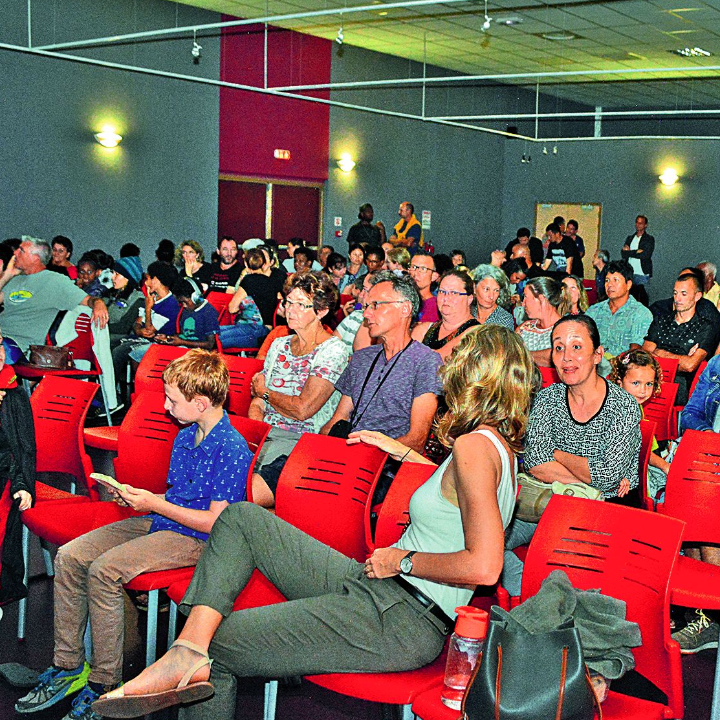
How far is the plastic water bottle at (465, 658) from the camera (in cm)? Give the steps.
Edges: (475, 607), (450, 708)
Physical span ~ 25.0 cm
Apparent span = sqrt((475 - 450)**2 + (708 - 607)**2) = 104 px
Focal length ~ 1000 px
Depth = focal length * physical span / apparent span = 1000 * 25.0 / 104 = 240.4 cm
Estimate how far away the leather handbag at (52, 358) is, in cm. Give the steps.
Edges: (26, 356), (71, 359)
Physical span ~ 28.2 cm
Apparent span = sqrt((71 - 26)**2 + (359 - 356)**2) = 45 px
Depth = focal length * physical span / apparent span = 1000 * 28.2 / 45 = 626.7 cm
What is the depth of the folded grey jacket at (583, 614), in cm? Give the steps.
Edges: (529, 598), (634, 667)
Physical span ~ 29.0 cm
Apparent span = sqrt((634 - 529)**2 + (667 - 598)**2) = 126 px
Depth = focal length * physical span / apparent span = 1000 * 29.0 / 126 = 230.2 cm
